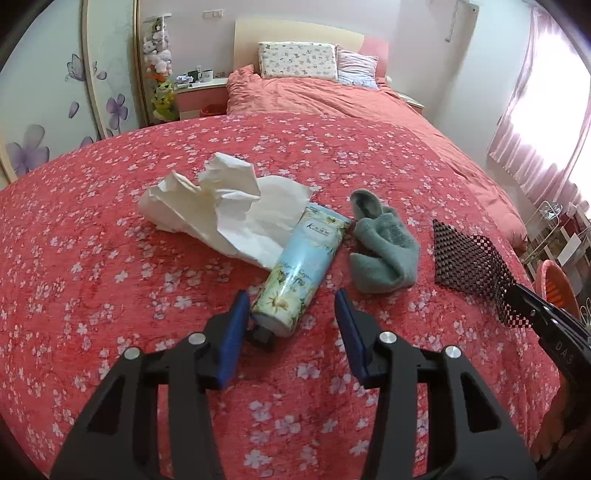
Operator: Where along the depth axis is the crumpled tissue, counting from the camera, in cm? Write "null" for anything that's not in the picture.
Robot: 11.7 cm.
Operator: the depth at pixel (317, 355), in cm?
Robot: 11.5 cm.
Operator: Locate the fuzzy grey-green sock and estimate the distance from the camera (cm). Write "null" for anything that's not in the picture.
Robot: (384, 251), 12.6 cm
Operator: Range to the cream tube, in cm? Write "null" for anything that's not in the picture.
Robot: 12.9 cm.
